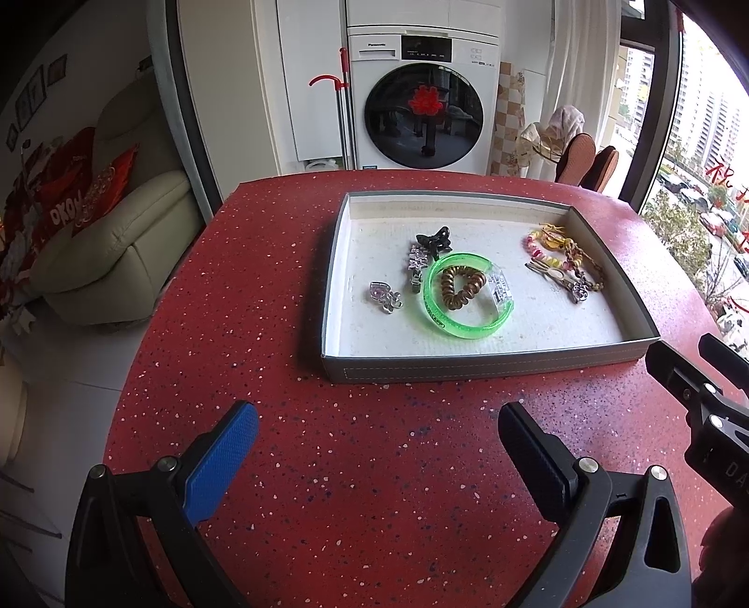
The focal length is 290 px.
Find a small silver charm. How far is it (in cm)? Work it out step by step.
Pixel: (380, 292)
Endpoints: (372, 282), (397, 308)
Apparent size = √((397 − 372)² + (308 − 282)²) = 36 px
Actual size ≈ 3.1 cm
Distance from the camera = focal length × actual size ÷ apparent size = 290 × 3.1 ÷ 36 = 25.0 cm
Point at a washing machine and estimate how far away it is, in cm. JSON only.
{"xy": [422, 87], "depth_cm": 83.5}
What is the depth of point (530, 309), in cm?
22.5
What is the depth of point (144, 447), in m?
0.160
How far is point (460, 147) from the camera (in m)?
1.042
